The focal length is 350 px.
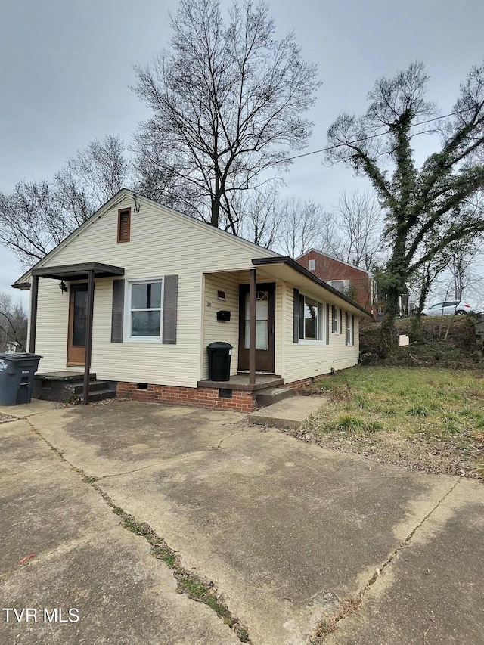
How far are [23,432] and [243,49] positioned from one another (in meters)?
17.1

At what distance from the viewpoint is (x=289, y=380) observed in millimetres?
8078

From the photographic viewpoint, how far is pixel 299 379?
8859 mm

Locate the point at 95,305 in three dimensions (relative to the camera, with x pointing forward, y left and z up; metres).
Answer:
(8.42, 3.56, 0.42)

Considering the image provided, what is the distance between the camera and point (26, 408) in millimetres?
6695

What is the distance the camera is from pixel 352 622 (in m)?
1.63

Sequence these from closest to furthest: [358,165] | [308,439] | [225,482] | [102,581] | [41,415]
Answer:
[102,581]
[225,482]
[308,439]
[41,415]
[358,165]

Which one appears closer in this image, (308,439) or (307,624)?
(307,624)

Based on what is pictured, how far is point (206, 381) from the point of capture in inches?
275

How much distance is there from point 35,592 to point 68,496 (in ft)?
4.06

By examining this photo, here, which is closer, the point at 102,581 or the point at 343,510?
the point at 102,581

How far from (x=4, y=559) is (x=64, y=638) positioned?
2.92 feet

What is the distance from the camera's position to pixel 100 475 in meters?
3.43

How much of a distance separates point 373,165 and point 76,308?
14.9 meters

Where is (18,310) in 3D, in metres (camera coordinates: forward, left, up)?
(20.98, 13.54, 0.73)

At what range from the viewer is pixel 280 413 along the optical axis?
577 cm

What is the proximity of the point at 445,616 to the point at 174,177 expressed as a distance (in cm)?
1817

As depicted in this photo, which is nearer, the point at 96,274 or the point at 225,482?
the point at 225,482

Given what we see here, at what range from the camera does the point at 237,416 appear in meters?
6.20

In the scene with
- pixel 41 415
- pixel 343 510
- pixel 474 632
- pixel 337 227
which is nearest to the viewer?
pixel 474 632

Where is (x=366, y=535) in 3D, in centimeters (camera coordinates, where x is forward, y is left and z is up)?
(242, -87, -149)

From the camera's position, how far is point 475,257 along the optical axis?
15398mm

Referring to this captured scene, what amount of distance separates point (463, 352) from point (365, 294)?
10369 millimetres
